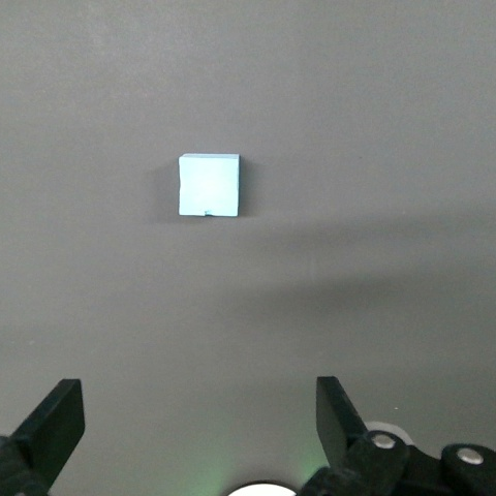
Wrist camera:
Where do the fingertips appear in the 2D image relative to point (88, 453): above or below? above
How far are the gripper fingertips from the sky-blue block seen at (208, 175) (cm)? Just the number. 28.5
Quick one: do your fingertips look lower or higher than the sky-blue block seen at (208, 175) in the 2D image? lower
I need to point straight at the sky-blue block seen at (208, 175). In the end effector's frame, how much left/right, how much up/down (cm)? 0.9 to the left / 11.9 up
